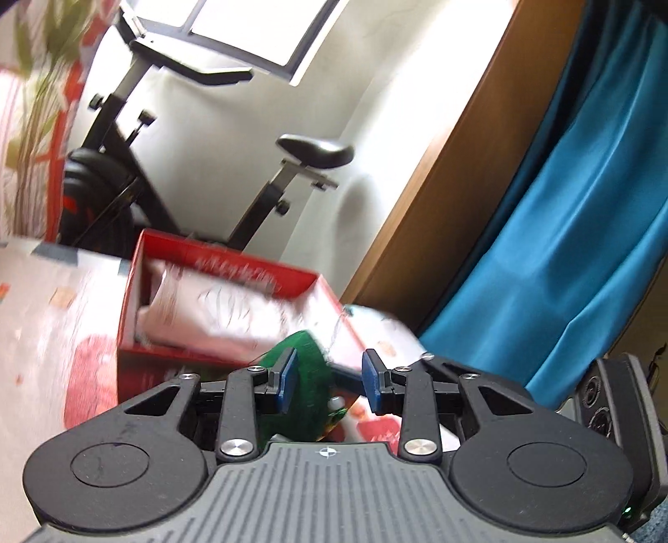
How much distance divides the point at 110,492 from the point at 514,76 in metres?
1.006

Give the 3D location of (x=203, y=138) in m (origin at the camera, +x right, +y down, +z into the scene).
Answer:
(-0.461, -0.526, 1.005)

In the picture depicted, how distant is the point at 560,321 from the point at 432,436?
1.809 feet

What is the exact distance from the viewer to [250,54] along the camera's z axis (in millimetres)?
997

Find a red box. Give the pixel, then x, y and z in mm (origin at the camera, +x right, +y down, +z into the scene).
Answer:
(233, 313), at (-129, 43, 410)

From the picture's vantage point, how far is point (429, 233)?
0.825 m

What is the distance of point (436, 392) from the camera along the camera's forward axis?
0.300 feet

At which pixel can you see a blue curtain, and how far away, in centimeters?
[563,230], 47.7 centimeters

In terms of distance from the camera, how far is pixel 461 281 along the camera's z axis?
36.94 inches

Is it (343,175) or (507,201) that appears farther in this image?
(343,175)

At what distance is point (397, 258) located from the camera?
840mm

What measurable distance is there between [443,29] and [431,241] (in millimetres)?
766

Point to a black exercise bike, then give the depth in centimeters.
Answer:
[137,175], 75.2 centimeters

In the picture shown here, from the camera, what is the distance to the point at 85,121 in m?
0.737

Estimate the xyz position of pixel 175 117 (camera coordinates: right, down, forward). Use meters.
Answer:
(-0.552, -0.593, 0.919)

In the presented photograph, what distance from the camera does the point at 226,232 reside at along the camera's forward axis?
1.234 meters

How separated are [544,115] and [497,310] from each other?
68.9 centimetres

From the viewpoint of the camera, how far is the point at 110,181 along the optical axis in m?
0.704

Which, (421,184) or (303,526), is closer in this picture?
(303,526)

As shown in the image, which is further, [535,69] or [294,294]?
[535,69]

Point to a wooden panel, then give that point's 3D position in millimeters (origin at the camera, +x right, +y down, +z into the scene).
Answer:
(451, 167), at (317, -295, 728)
